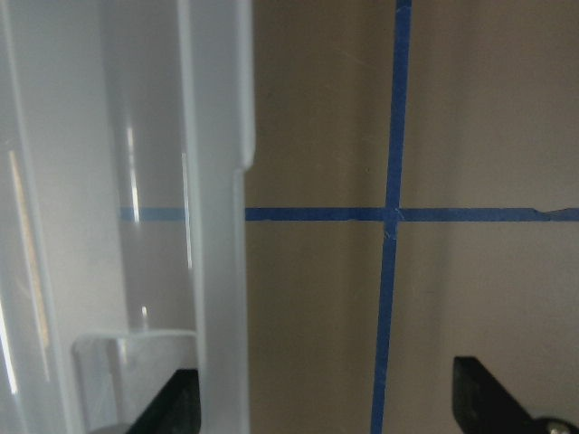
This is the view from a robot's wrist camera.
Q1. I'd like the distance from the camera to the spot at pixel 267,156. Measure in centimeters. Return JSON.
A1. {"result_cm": 29.1}

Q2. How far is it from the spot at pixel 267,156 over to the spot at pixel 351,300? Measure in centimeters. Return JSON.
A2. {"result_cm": 12.6}

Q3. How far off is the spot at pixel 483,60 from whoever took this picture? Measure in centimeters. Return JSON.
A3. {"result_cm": 27.4}

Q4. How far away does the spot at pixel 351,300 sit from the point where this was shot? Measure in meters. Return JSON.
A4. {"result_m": 0.318}

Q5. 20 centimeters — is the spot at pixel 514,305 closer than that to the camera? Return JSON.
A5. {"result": false}

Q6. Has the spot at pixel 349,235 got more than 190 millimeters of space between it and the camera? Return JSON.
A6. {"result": true}

